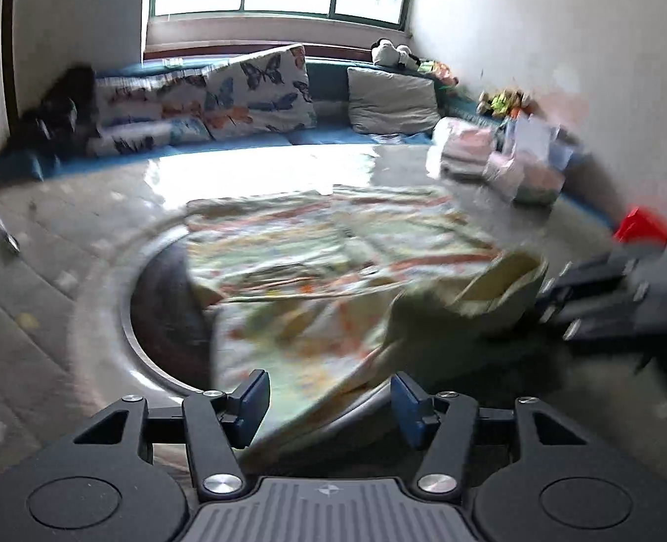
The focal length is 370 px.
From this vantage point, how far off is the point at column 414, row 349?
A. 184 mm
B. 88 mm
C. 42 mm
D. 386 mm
A
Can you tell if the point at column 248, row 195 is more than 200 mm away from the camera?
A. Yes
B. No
A
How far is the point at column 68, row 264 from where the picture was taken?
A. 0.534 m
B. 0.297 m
B
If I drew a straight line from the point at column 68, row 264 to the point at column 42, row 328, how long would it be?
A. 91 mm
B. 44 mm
A
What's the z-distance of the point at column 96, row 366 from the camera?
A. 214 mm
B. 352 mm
A
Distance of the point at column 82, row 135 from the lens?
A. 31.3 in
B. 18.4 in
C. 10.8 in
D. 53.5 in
D
